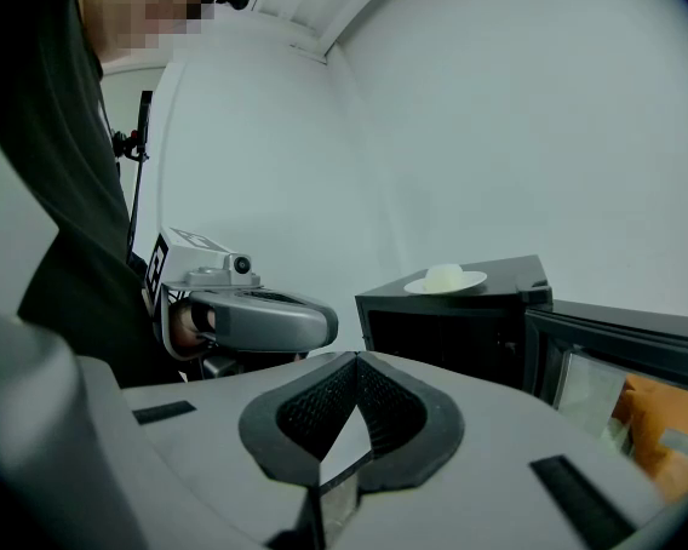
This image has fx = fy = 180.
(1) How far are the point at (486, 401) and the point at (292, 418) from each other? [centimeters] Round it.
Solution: 7 centimeters
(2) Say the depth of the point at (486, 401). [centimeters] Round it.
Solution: 5 centimeters
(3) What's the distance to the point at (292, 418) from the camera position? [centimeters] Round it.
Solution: 6 centimeters
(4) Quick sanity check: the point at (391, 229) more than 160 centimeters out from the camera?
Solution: No
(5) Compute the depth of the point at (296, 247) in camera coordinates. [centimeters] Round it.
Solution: 74 centimeters
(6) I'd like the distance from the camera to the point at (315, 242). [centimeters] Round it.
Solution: 79 centimeters
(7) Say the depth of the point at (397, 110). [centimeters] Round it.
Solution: 69 centimeters
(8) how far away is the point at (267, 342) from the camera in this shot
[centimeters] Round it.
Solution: 10 centimeters
